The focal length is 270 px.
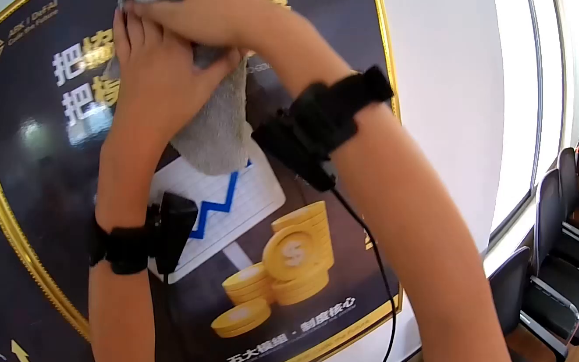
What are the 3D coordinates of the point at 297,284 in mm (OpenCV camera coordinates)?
(10, 141, 350)

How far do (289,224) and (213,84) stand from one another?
183mm

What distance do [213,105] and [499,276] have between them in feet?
2.541

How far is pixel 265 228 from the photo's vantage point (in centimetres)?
30.9

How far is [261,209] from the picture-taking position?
0.296 metres

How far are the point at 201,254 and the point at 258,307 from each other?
118 millimetres

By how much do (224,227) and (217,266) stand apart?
51 mm

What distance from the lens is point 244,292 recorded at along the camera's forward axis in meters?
0.317

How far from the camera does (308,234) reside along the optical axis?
1.093ft

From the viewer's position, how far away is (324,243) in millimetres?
347

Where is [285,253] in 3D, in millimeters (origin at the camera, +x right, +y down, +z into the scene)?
(-5, 90, 329)

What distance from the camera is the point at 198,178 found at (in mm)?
257

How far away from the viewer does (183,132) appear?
220mm

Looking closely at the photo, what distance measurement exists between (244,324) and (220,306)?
0.048 m

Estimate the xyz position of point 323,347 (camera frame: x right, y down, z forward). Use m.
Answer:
(0.062, 0.312, 0.435)

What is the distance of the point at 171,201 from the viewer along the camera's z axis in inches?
8.58

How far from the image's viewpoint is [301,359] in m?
0.427
